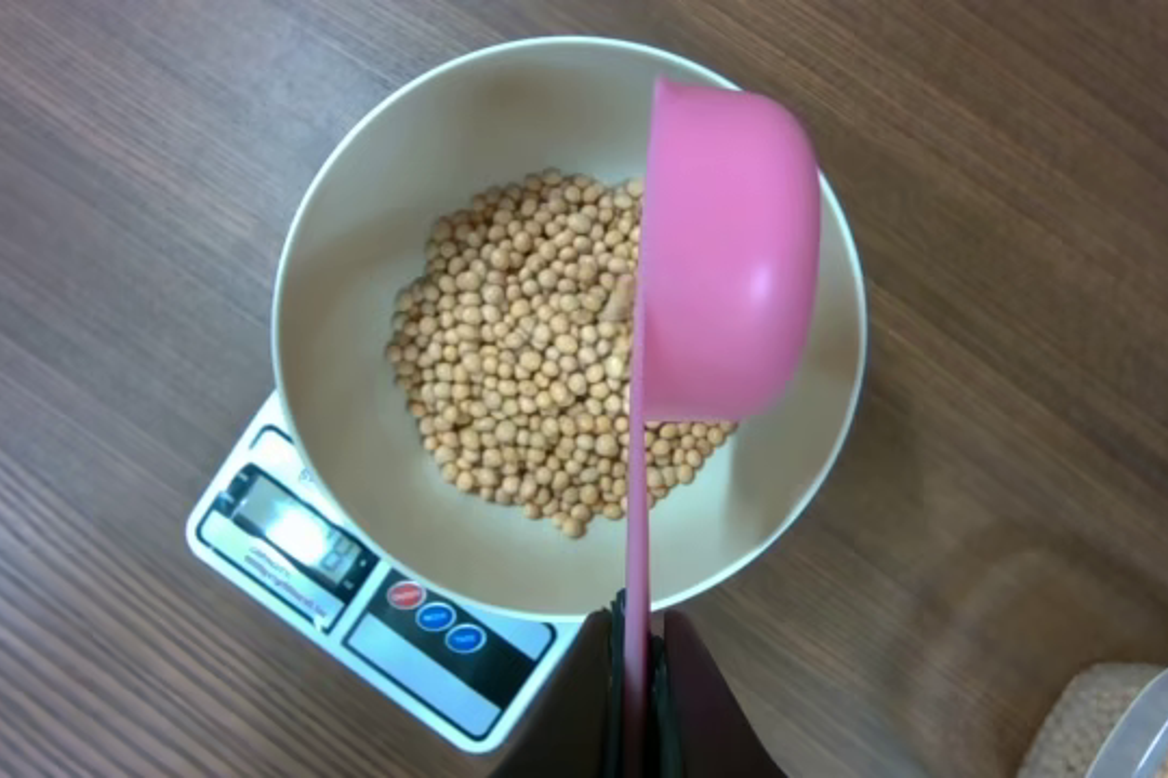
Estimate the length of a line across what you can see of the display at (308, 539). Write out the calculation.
Physical size ≈ 5.1 cm
Edges: (246, 493), (349, 569)
Size in the image = sqrt((349 - 246)^2 + (569 - 493)^2) = 128 px
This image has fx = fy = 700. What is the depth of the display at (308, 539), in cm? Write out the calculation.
Distance = focal length * physical size / size in the image = 700 * 5.1 / 128 = 27.9 cm
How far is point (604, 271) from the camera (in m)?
0.246
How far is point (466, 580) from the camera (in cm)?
20.0
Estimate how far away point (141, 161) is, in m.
0.306
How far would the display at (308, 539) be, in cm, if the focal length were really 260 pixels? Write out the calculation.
Distance = focal length * physical size / size in the image = 260 * 5.1 / 128 = 10.4 cm
